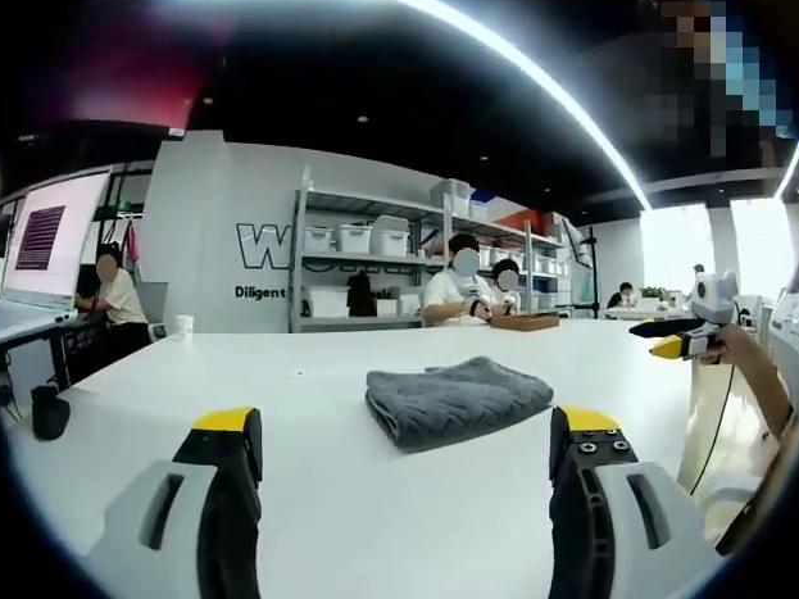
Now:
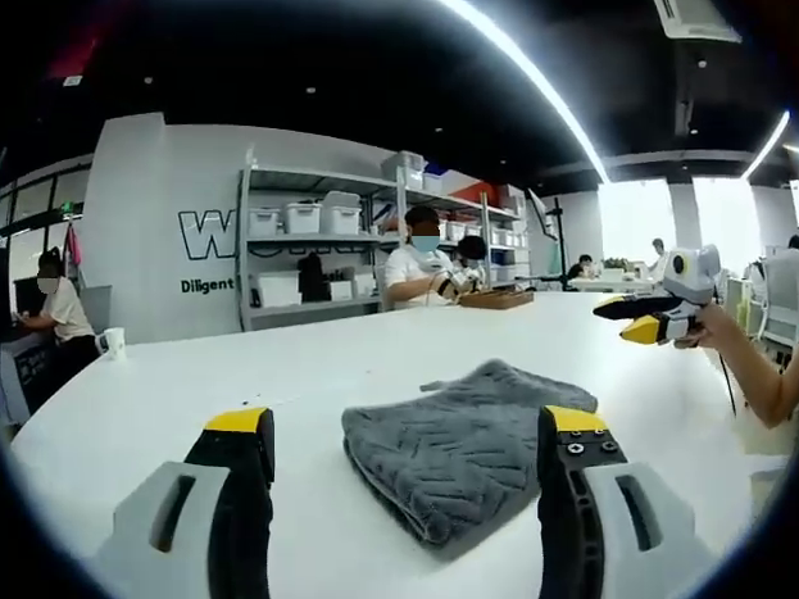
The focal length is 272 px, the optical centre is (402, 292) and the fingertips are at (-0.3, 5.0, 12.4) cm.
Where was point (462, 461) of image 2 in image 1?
[434, 400]
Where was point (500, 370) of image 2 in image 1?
[484, 362]
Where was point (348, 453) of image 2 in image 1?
[366, 398]
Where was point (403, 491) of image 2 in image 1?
[394, 411]
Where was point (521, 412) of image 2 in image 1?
[488, 387]
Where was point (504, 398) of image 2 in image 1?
[479, 379]
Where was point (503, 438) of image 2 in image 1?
[467, 395]
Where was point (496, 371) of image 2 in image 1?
[481, 363]
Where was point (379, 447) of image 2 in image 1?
[386, 390]
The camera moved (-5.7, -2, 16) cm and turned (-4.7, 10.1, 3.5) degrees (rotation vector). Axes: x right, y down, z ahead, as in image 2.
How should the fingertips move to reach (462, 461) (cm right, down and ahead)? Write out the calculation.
Same point in image 1: (434, 400)
Lens distortion: too large to triangulate
Depth by eye ≈ 17.4 cm
Right of the camera ≈ 4.6 cm
Down from the camera ≈ 12.8 cm
Offset = (right, down, depth) − fingertips = (4.6, 12.8, 17.4) − (-0.3, 5.0, 12.4) = (4.9, 7.8, 5.0) cm
Would closing now pinch that exact spot? no
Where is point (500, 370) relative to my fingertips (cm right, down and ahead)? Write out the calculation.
Same point in image 1: (484, 362)
Lens distortion: small
Corrected for the turn = (484, 362) rotated by (4.7, -10.1, -3.5) degrees = (436, 333)
Parallax in x = 436 − 500 = -64 px
Pixels from centre = 436 − 402 = 34 px
Depth = (focal length × move right − pixels from centre × move ahead) / parallax = (272 × (-5.7) − 34 × 16) / (-64) = (-1550.4 − 544) / (-64) = -2094.4 / (-64) = 32.7 cm
Right of the camera ≈ 12.8 cm
Down from the camera ≈ 10.1 cm
Offset = (right, down, depth) − fingertips = (12.8, 10.1, 32.7) − (-0.3, 5.0, 12.4) = (13.1, 5.1, 20.3) cm
Would closing now pinch that exact spot? no
